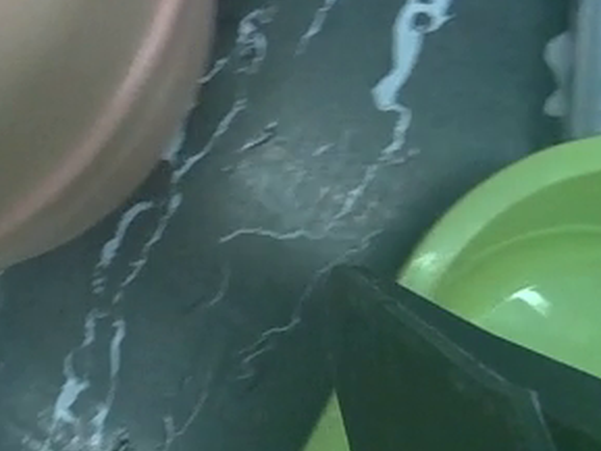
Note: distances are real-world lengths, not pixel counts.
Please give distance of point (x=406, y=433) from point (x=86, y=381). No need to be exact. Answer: 8 inches.
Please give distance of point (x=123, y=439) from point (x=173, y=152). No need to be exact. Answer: 4 inches.
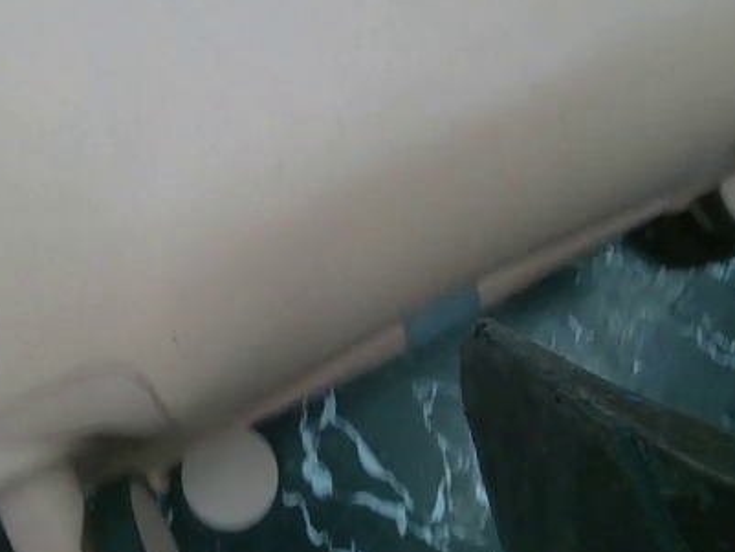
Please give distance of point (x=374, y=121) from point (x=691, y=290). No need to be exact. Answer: 12 inches.
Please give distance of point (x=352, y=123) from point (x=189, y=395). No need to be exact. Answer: 3 inches.
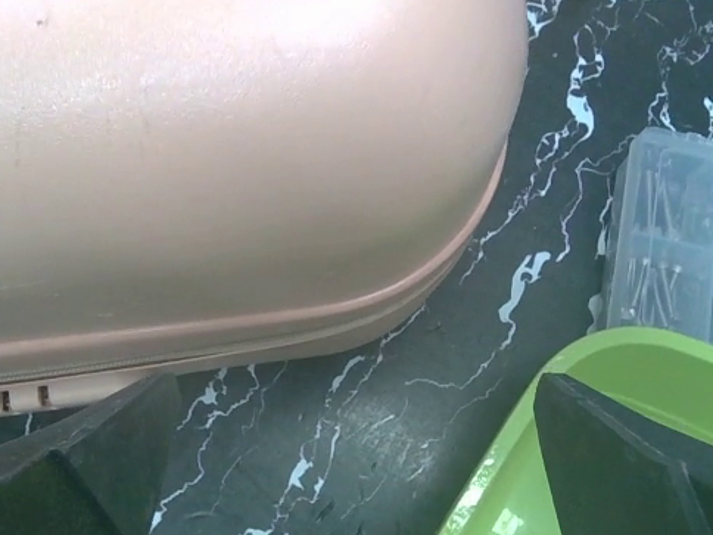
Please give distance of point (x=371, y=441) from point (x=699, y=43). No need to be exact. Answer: 14 inches.
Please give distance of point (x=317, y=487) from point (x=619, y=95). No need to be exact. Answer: 12 inches.
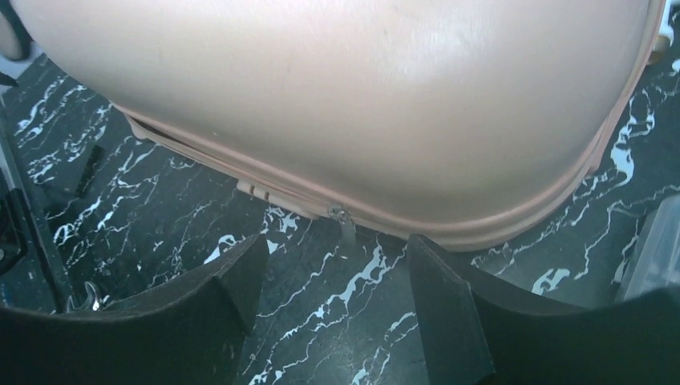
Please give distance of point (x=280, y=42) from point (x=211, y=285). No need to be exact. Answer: 4 inches.
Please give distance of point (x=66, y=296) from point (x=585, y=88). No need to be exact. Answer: 22 inches.
